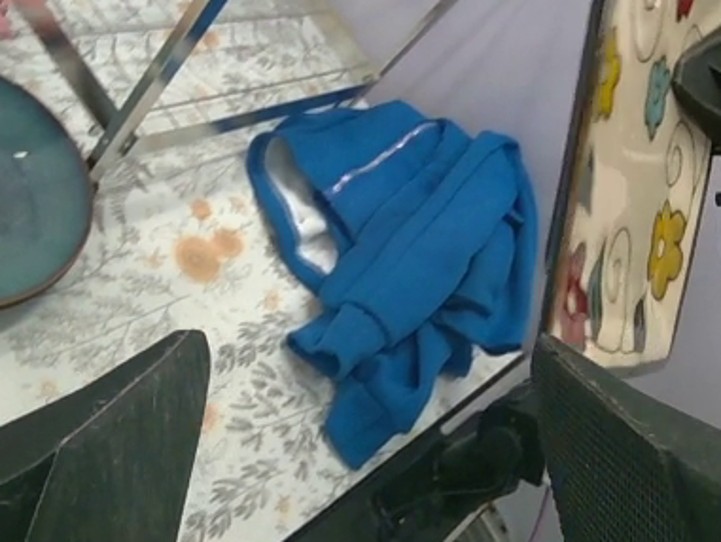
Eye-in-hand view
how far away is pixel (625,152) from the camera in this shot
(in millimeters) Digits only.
286
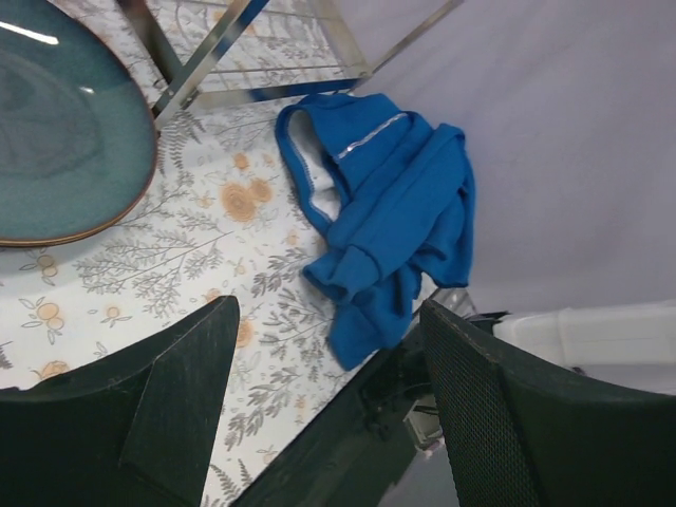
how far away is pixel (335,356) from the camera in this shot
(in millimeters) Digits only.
474
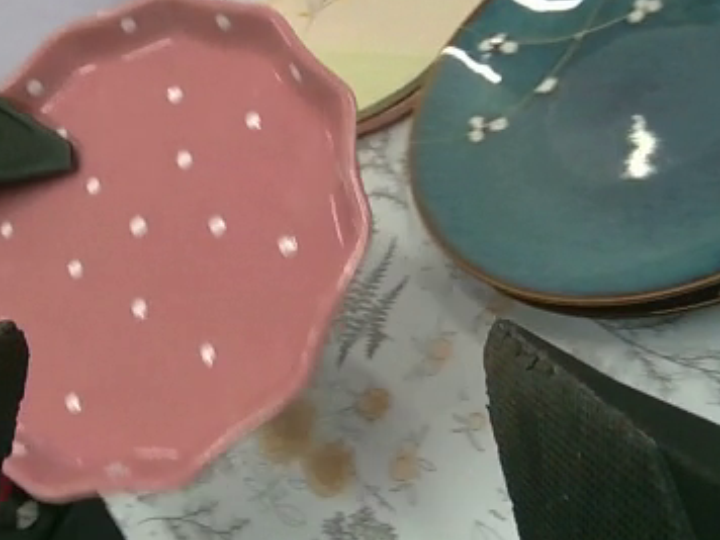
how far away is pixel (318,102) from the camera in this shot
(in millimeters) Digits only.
281
